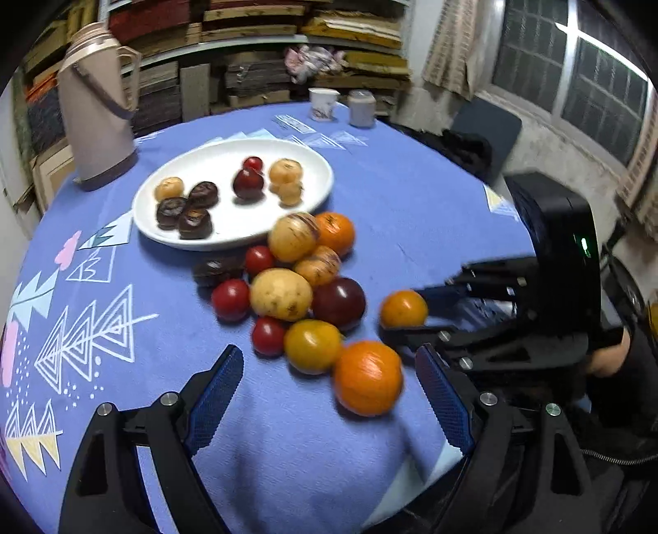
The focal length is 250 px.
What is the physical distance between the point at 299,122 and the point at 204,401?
24.94 inches

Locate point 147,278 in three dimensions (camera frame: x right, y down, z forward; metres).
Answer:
(-0.185, -0.001, 0.208)

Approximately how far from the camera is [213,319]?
0.190 metres

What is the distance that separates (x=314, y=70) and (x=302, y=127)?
0.994 metres

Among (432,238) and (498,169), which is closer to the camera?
(432,238)

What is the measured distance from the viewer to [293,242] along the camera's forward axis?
18.9 centimetres

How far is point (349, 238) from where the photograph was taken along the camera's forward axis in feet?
0.749

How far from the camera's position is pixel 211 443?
0.418 feet

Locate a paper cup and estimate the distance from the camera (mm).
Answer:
(323, 104), 517 mm

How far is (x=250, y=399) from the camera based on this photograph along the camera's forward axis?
0.153 metres

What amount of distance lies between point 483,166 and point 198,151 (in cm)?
116.8

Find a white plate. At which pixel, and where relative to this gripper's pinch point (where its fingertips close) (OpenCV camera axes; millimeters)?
(316, 164), offset (-18, -194, 191)

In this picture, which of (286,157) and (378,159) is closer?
(286,157)

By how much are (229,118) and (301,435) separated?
73.7 centimetres

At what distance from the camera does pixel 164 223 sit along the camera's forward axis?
9.08 inches

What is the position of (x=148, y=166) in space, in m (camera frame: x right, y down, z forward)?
(-0.360, -0.224, 0.370)

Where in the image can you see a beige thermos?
(96,110)

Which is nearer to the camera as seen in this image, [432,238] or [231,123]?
[432,238]

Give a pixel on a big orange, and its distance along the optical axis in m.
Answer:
[367, 377], 0.129 m

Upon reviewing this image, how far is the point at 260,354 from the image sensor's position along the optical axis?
176 mm

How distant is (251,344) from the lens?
6.64 inches

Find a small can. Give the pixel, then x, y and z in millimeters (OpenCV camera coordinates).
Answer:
(362,107), at (77, -410, 497)
